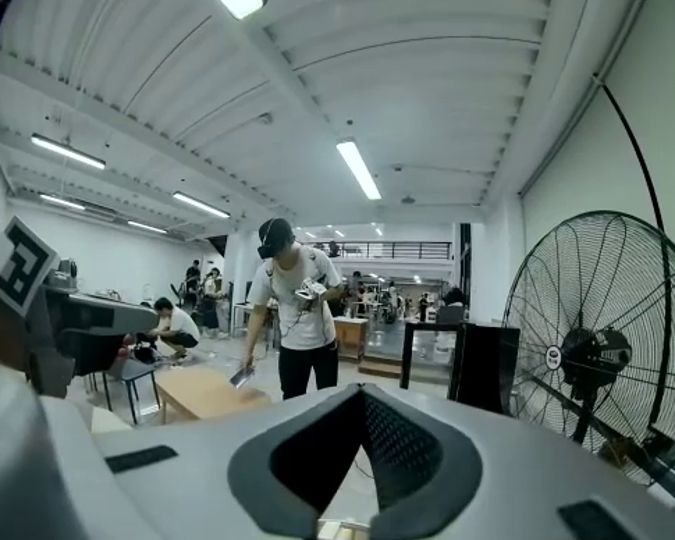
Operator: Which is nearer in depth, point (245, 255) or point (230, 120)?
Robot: Point (230, 120) sits closer.
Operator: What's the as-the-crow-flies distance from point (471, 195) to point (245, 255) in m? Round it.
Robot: Around 5.5 m.
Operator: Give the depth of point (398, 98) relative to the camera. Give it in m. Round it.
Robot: Looks like 1.6 m.
